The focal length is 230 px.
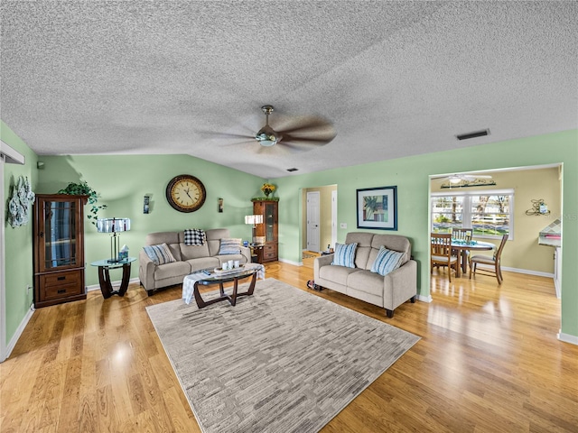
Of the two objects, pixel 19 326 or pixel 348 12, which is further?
pixel 19 326

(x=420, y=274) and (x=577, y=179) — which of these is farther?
(x=420, y=274)

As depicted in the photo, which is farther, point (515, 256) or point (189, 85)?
point (515, 256)

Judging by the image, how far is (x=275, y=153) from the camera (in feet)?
14.5

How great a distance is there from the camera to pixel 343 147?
375cm

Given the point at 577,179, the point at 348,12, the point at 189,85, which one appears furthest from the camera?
the point at 577,179

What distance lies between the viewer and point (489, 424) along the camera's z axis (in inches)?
61.8

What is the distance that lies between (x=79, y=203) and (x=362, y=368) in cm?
455

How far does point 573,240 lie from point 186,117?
453cm

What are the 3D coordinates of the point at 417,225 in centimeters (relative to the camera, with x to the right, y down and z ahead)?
(209, 15, 381)

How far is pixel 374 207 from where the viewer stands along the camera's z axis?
4391 mm

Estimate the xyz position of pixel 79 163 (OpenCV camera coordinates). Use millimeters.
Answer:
(-3631, -914, 4059)

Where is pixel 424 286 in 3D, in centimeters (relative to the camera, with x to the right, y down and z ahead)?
(212, 109, 366)

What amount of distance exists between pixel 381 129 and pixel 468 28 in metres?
1.61

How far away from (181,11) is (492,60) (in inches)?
78.5

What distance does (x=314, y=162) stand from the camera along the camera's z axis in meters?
4.75

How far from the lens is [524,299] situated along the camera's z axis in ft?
12.1

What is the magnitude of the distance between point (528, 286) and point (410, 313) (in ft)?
9.27

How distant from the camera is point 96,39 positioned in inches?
54.3

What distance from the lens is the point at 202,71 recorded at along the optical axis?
5.99ft

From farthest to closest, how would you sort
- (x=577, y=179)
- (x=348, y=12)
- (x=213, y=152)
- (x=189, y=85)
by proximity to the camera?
1. (x=213, y=152)
2. (x=577, y=179)
3. (x=189, y=85)
4. (x=348, y=12)

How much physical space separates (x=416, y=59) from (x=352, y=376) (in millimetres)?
2543

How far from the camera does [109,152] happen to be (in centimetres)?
404
